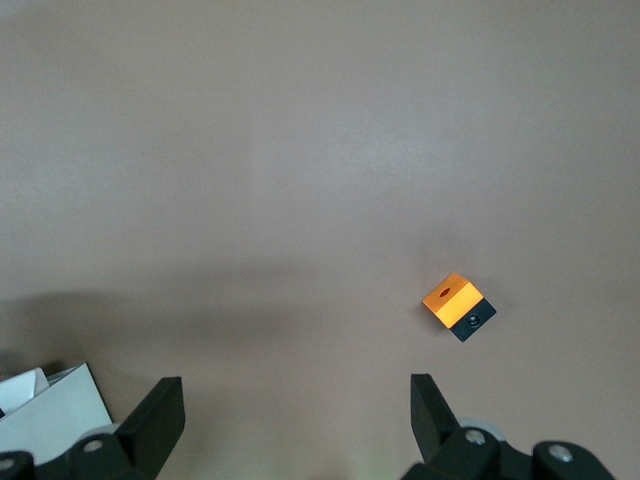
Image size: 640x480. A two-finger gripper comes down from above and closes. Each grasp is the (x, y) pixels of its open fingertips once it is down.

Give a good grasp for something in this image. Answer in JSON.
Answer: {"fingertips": [[438, 326], [480, 287]]}

